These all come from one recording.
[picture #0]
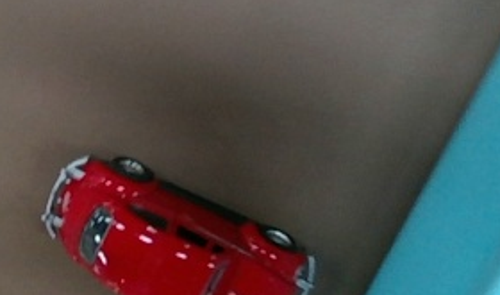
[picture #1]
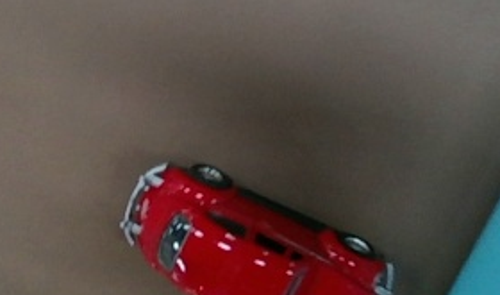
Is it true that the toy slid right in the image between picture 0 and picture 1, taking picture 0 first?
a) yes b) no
a
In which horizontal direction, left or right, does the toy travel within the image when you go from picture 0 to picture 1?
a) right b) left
a
